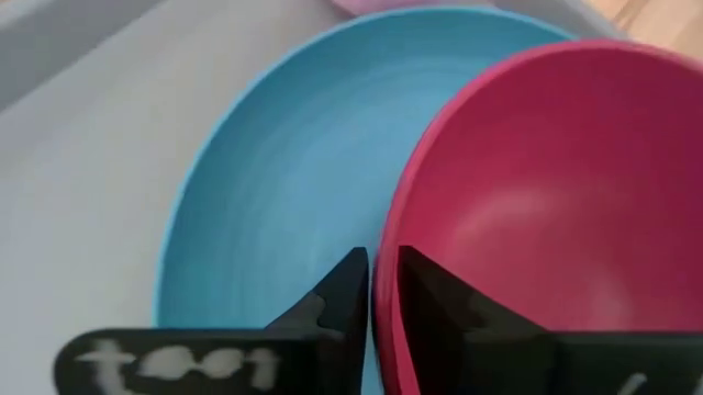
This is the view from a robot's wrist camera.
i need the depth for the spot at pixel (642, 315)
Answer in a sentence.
Its depth is about 13.8 cm.
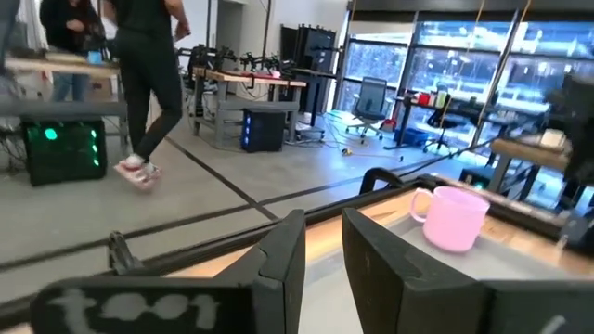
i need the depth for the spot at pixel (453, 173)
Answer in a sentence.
Its depth is about 392.4 cm.
